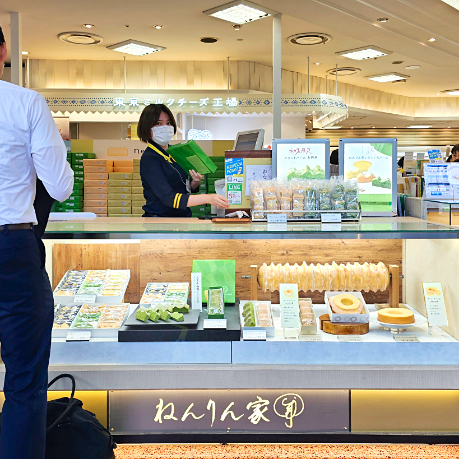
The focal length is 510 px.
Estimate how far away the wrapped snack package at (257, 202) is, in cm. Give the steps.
Edge pixels: (256, 180), (258, 219)
True size ~ 19.3 cm
Size in the image = sqrt((258 - 256)**2 + (219 - 180)**2) = 39 px
Depth = focal length * true size / size in the image = 510 * 19.3 / 39 = 252.4 cm
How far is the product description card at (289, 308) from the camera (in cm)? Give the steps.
Edge pixels: (288, 283), (290, 327)
True size ~ 21.3 cm
Size in the image = sqrt((290 - 288)**2 + (327 - 283)**2) = 44 px
Depth = focal length * true size / size in the image = 510 * 21.3 / 44 = 246.9 cm
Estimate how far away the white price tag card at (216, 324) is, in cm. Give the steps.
Edge pixels: (203, 323), (226, 324)
True size ~ 10.9 cm
Size in the image = sqrt((226 - 203)**2 + (324 - 323)**2) = 23 px
Depth = focal length * true size / size in the image = 510 * 10.9 / 23 = 241.7 cm
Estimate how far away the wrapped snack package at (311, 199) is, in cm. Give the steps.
Edge pixels: (311, 179), (310, 218)
True size ~ 18.7 cm
Size in the image = sqrt((311 - 310)**2 + (218 - 179)**2) = 39 px
Depth = focal length * true size / size in the image = 510 * 18.7 / 39 = 244.5 cm
